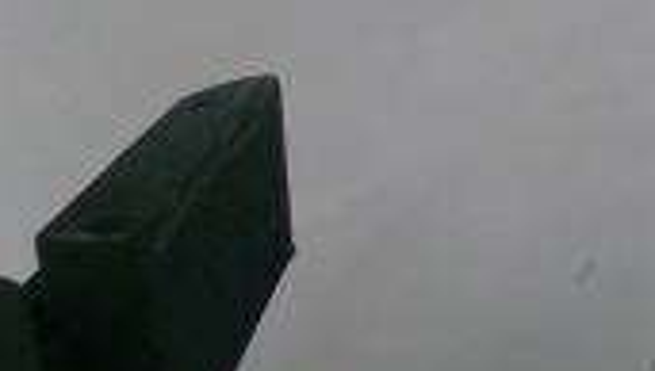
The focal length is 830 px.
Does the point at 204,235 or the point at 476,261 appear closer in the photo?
the point at 204,235

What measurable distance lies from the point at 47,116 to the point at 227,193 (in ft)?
0.409

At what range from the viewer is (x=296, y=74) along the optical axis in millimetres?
197

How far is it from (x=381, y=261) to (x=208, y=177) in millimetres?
89

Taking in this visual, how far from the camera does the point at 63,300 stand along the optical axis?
74 millimetres

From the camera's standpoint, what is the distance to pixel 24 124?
0.653 ft

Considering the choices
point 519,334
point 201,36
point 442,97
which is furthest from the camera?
point 201,36

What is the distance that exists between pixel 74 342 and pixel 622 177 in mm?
126

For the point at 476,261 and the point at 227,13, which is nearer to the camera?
the point at 476,261

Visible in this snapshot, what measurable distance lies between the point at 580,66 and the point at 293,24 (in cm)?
7.1

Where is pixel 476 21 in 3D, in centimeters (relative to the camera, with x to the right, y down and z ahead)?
(3.7, -4.0, 20.0)

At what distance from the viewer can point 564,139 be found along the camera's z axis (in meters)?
0.177

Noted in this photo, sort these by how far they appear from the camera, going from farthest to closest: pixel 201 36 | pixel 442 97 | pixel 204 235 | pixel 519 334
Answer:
pixel 201 36
pixel 442 97
pixel 519 334
pixel 204 235

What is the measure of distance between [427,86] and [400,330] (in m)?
0.060

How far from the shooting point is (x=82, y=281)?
7.3 centimetres

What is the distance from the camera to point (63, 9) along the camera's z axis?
0.219 metres

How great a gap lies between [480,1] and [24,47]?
0.110 metres

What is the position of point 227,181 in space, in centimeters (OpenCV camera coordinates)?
(-0.9, -0.1, 8.7)

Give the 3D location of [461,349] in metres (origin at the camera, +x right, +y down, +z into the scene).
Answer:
(0.025, 0.030, 0.155)

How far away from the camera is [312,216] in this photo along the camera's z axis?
0.175 m

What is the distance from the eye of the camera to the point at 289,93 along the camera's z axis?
0.639ft

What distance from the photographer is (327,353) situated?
0.159 m
